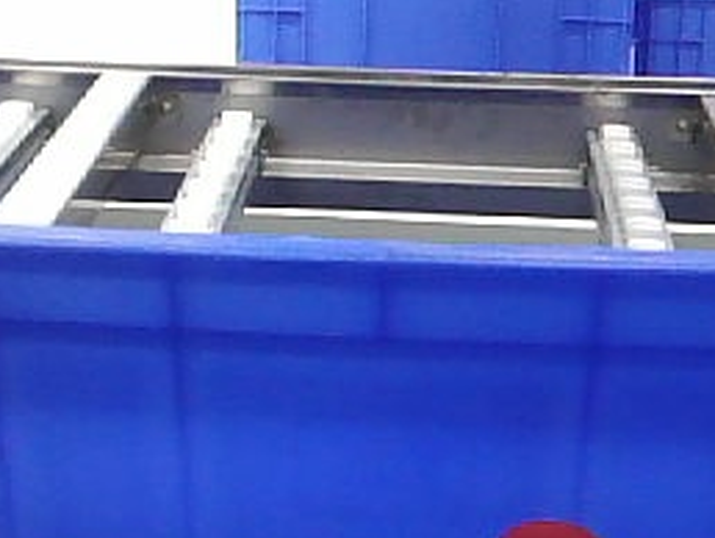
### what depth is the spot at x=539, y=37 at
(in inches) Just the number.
57.0

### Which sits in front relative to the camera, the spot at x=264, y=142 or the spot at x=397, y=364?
spot at x=397, y=364

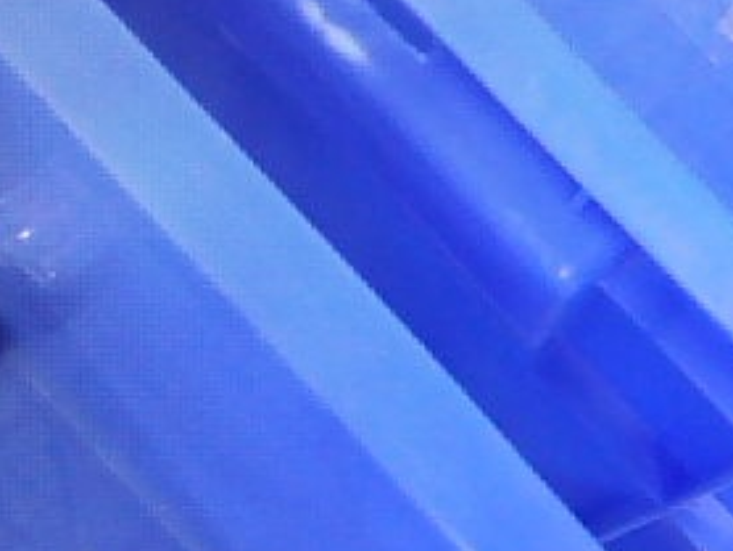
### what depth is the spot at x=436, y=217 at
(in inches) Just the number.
8.6

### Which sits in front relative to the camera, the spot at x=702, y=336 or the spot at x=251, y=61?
spot at x=702, y=336

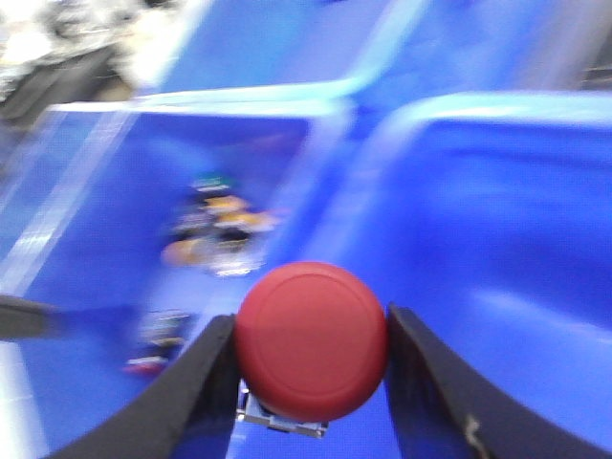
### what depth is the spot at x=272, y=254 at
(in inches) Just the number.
11.7

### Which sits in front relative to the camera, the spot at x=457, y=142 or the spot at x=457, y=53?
spot at x=457, y=142

